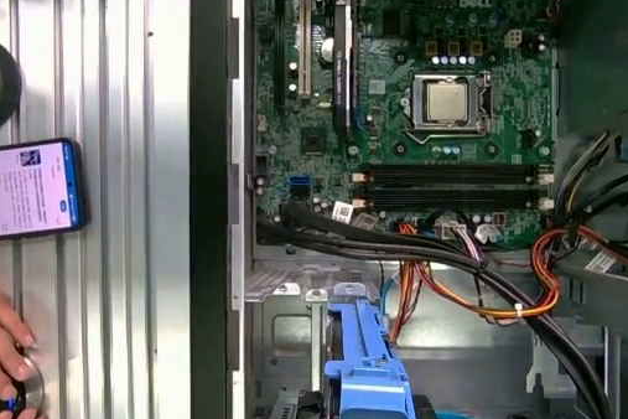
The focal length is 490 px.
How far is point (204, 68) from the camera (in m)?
0.25
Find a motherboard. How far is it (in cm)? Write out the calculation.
Position in the image: (405, 77)
Edge pixels: (257, 89), (551, 89)
Size in pixels = 551 - 257 = 294 px
Physical size ≈ 24.3 cm
Distance from the camera = focal length × physical size / size in pixels = 490 × 24.3 / 294 = 40.5 cm
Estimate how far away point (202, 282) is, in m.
0.25
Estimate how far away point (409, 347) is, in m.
0.42
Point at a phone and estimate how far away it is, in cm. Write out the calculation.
Position in the image: (17, 190)
Edge pixels: (4, 146), (13, 236)
Size in pixels = √((13 - 4)² + (236 - 146)²) = 90 px
Physical size ≈ 7.7 cm
Distance from the camera = focal length × physical size / size in pixels = 490 × 7.7 / 90 = 41.9 cm
